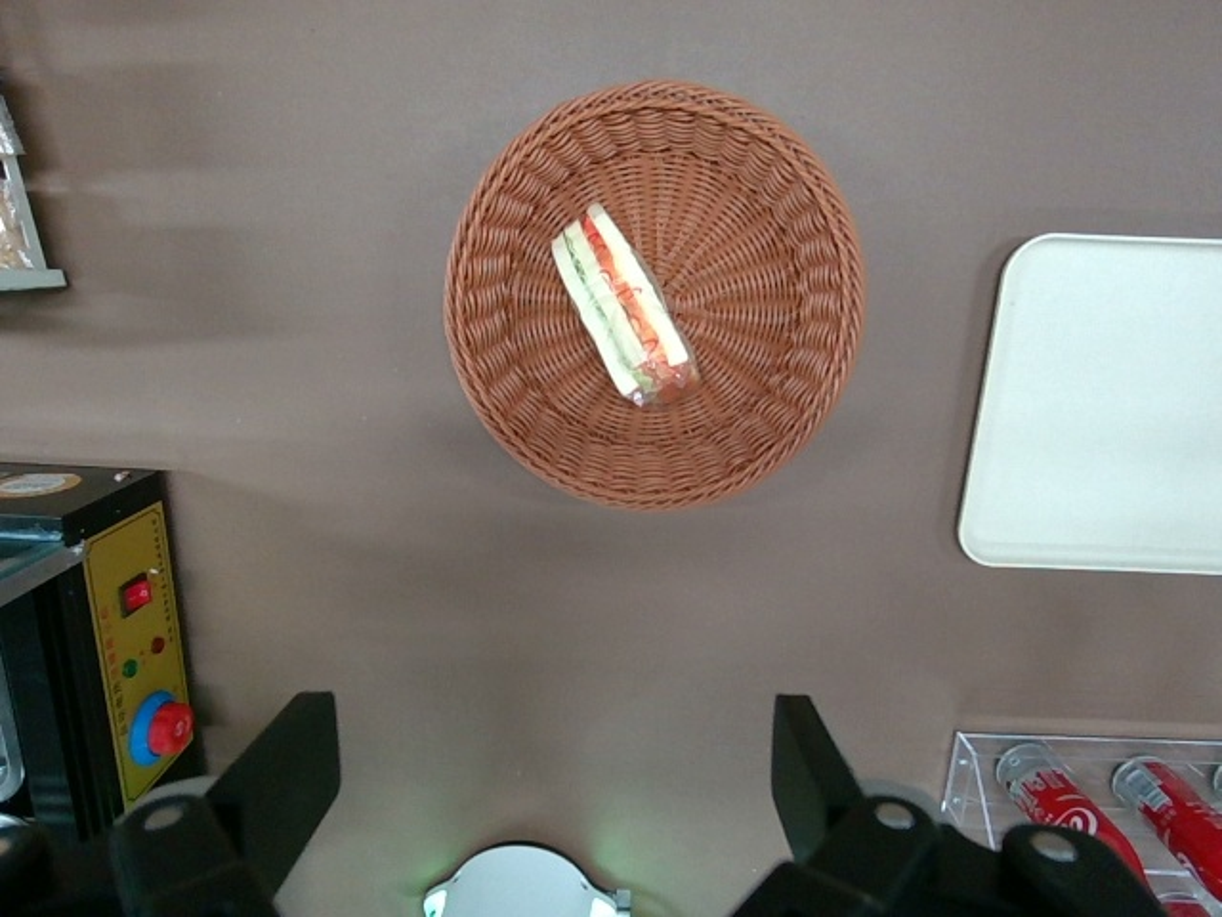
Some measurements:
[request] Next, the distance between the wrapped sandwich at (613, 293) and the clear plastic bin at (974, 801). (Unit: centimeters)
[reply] 58.1 centimeters
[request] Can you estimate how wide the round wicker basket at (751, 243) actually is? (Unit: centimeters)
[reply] 29.0 centimeters
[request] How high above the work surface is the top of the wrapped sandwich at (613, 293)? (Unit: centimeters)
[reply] 13.1 centimeters
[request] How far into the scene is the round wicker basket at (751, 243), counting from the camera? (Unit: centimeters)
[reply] 54.2 centimeters
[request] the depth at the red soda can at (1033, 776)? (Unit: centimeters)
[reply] 64.8 centimeters
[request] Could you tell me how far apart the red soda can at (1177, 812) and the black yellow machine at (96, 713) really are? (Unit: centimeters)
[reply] 85.6 centimeters
